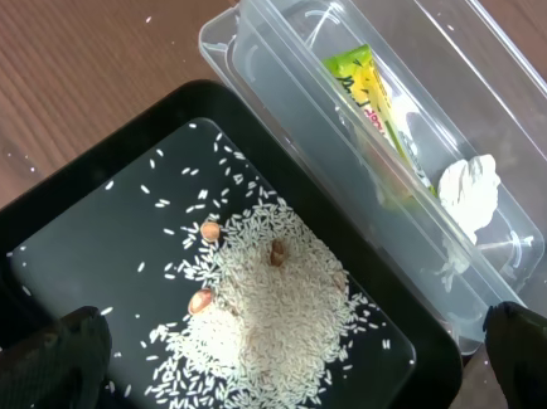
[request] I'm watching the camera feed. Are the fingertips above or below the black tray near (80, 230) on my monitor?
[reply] below
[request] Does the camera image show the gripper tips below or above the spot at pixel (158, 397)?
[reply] above
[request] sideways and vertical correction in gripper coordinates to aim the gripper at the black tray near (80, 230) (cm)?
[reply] left 13.9 cm, then down 6.9 cm
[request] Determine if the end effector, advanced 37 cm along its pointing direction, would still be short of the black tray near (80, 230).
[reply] no
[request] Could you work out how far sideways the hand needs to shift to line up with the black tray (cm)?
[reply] left 13.9 cm
